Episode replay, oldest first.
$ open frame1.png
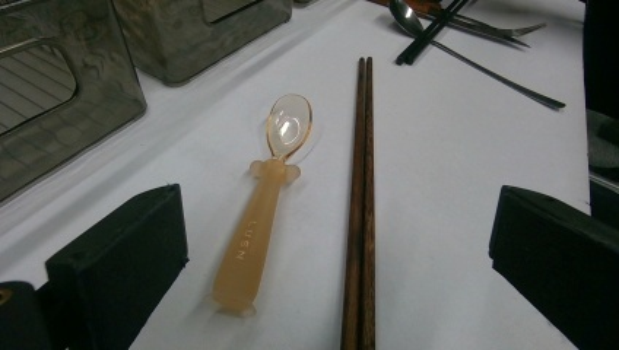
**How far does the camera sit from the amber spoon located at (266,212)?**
15.1cm

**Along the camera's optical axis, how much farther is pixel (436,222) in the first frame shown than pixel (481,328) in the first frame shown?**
3.3cm

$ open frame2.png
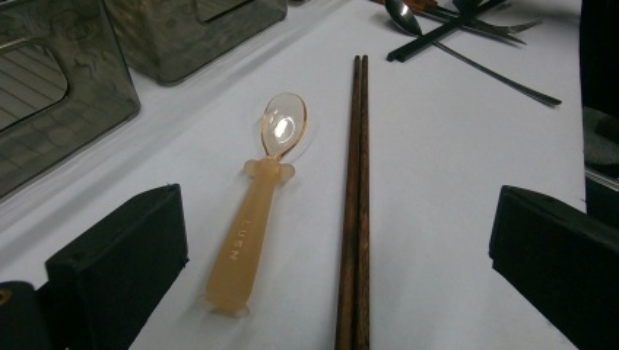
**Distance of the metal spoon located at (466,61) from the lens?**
28.8cm

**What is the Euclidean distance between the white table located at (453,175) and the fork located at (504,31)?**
22.2cm

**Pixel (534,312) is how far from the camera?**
14.6cm

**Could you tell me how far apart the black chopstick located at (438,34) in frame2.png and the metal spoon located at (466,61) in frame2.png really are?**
4.1cm

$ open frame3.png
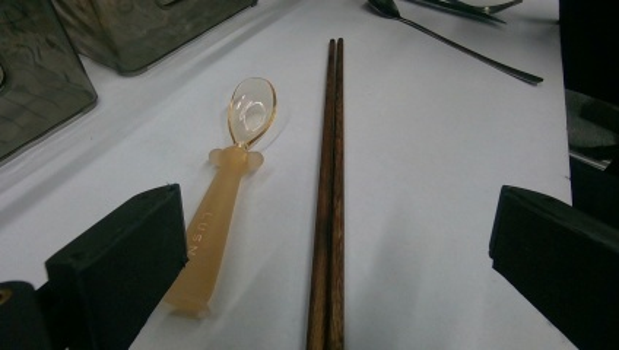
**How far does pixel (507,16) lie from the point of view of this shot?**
32.8cm

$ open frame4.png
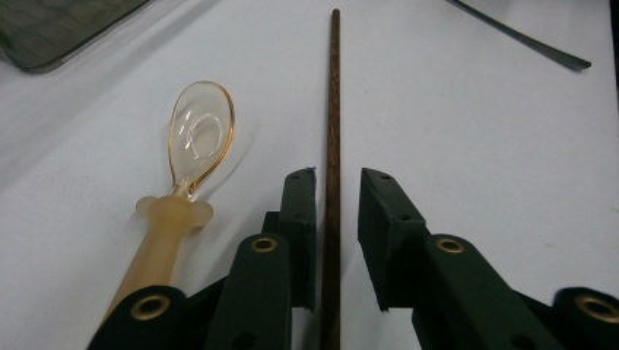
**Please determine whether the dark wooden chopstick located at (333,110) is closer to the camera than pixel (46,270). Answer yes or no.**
no

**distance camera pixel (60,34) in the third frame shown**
15.1cm

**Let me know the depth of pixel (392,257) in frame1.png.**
15.7cm

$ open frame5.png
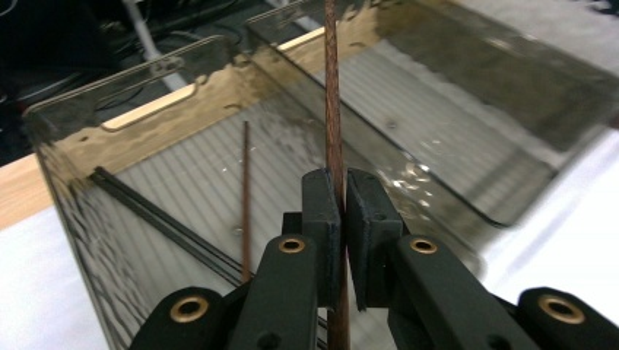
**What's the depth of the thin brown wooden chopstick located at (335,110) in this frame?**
11.7cm

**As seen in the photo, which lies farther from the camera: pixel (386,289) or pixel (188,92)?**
pixel (188,92)

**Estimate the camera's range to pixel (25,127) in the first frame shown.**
14.2cm

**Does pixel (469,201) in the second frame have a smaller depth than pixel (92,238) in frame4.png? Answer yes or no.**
no

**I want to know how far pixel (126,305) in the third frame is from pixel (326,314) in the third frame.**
8.0cm

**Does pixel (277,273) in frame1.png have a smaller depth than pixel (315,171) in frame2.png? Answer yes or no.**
yes

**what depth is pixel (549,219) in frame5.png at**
24.9cm

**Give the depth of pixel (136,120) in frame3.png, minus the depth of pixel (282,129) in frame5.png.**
-8.8cm

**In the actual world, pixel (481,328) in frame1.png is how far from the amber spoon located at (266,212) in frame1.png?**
11.0cm

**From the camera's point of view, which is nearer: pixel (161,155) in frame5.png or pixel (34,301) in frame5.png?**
pixel (34,301) in frame5.png

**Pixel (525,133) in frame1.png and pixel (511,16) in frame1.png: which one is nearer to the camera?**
pixel (525,133) in frame1.png

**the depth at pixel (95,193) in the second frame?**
15.9cm

